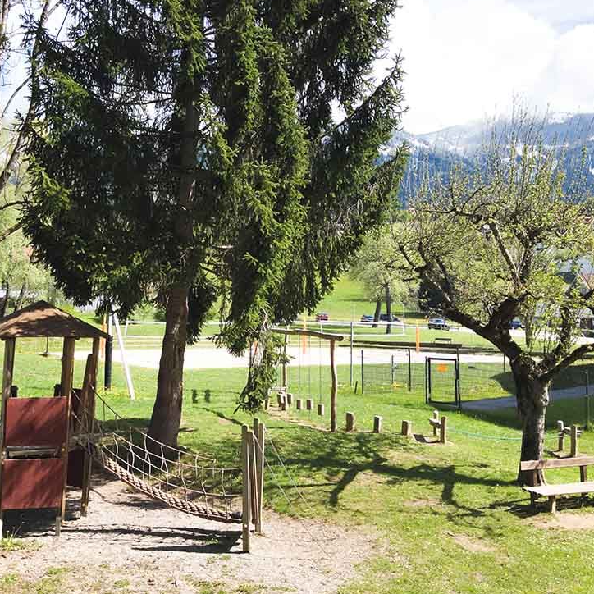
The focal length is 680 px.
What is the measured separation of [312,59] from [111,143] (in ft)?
16.1

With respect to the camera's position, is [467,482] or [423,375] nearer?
[467,482]

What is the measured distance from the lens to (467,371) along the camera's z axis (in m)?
33.9

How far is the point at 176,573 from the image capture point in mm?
9271

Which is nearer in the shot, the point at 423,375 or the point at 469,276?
the point at 469,276

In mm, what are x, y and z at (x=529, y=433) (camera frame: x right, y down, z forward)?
(4733, 2778, 14213)

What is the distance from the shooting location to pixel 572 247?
1458 cm

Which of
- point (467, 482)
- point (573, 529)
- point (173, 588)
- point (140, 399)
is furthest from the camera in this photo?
point (140, 399)

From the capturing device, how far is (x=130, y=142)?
41.4 feet

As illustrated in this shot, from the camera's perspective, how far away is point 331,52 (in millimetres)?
14275

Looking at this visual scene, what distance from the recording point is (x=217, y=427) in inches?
724

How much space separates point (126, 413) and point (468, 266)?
408 inches

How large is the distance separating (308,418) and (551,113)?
1084 cm

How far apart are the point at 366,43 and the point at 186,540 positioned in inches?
407

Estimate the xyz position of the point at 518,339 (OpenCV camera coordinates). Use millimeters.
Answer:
(18030, 3431, 56693)

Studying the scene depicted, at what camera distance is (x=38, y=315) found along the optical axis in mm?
11045

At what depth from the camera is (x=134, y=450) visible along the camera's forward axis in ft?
50.9

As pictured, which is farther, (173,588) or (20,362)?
(20,362)

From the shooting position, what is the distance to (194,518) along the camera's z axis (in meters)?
11.9

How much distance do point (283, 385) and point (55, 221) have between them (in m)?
13.6

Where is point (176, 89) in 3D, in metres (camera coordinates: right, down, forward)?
(-2.33, -4.01, 13.07)

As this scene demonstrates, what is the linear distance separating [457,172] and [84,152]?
8924 mm

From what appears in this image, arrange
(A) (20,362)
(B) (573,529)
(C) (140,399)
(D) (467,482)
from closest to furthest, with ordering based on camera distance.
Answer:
(B) (573,529), (D) (467,482), (C) (140,399), (A) (20,362)
